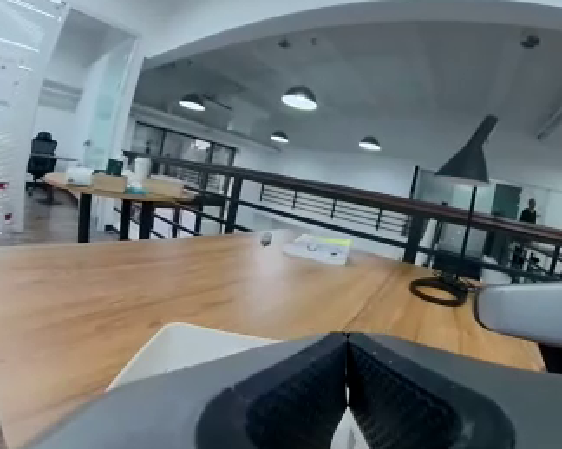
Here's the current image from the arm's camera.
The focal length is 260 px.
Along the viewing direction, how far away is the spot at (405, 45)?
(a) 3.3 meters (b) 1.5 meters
a
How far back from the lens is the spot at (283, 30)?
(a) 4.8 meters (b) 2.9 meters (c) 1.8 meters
c
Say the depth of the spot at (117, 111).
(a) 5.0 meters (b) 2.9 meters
b
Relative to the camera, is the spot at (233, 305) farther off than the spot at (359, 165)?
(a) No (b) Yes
a
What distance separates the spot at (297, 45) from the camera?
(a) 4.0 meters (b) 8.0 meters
a
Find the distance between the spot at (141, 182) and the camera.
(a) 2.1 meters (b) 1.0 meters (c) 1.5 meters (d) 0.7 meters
c
